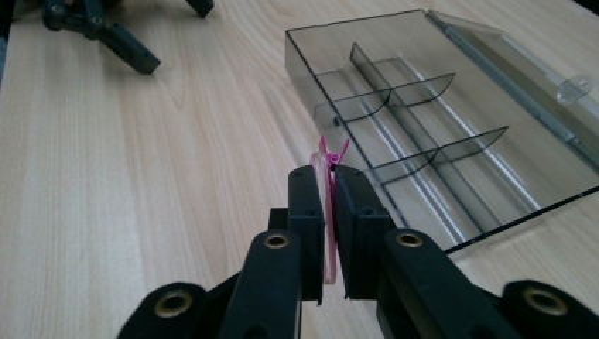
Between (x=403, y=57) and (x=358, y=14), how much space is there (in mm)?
84

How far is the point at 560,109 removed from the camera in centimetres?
26.6

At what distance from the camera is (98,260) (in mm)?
170

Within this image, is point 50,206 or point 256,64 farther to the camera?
point 256,64

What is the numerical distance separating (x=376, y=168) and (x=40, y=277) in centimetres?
19.9

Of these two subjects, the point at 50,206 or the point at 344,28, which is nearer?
the point at 50,206

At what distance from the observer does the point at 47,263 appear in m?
0.17

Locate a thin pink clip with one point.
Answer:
(328, 165)

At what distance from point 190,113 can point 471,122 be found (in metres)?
0.22

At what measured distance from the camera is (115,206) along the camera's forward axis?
7.42 inches

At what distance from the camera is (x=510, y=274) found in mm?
180

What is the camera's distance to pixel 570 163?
0.620 ft

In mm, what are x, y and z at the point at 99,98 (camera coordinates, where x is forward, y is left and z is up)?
(239, 156, 56)

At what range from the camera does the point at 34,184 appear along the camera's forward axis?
193 millimetres

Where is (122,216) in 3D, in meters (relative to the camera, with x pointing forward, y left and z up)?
(0.185, 0.107, -0.029)

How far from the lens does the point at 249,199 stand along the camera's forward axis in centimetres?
19.7

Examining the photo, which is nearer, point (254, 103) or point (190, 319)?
point (190, 319)

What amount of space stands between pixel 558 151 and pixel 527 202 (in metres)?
0.04
